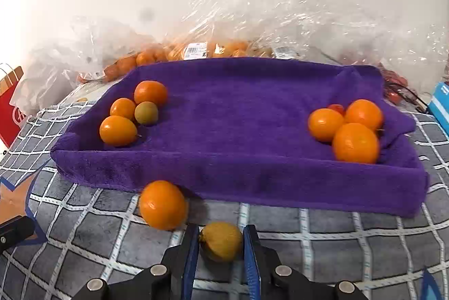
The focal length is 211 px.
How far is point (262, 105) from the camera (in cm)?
22.6
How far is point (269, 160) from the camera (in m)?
0.123
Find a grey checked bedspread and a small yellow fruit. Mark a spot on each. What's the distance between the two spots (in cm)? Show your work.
Grey checked bedspread: pixel (336, 252), depth ≈ 11.5 cm
Small yellow fruit: pixel (221, 240), depth ≈ 10.9 cm
Offset across the image ≈ 7.5 cm
Depth offset = 11.5 - 10.9 = 0.6 cm
Straight-line distance = √(offset across the image² + depth offset²) = √(7.5² + 0.6²) = 7.5 cm
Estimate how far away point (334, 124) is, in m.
0.159
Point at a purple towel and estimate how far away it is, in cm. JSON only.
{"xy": [234, 136], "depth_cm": 19.2}
